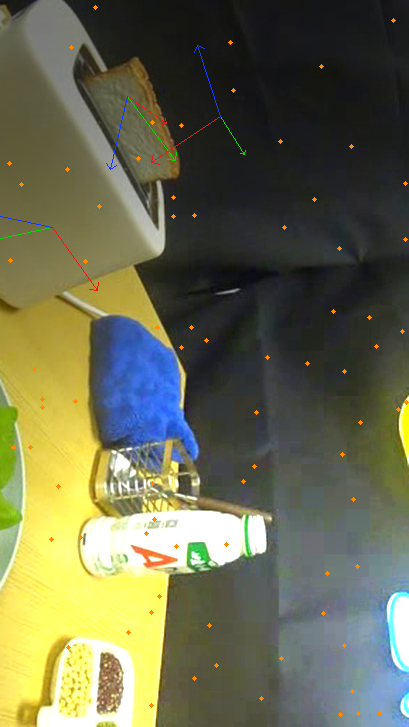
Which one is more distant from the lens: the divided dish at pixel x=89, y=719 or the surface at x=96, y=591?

the surface at x=96, y=591

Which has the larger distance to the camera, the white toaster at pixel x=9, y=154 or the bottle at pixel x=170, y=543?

the bottle

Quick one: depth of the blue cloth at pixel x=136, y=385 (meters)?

approximately 0.536 meters

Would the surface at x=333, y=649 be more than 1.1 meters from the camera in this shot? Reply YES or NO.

NO

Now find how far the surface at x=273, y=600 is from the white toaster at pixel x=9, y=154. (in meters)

approximately 0.628 meters

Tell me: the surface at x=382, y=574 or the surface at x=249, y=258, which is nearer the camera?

the surface at x=382, y=574

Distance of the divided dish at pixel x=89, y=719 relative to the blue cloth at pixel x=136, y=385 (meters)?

approximately 0.372 meters

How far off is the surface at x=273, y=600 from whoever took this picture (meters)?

approximately 0.586 meters

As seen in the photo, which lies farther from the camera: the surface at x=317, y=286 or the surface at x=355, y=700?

the surface at x=317, y=286

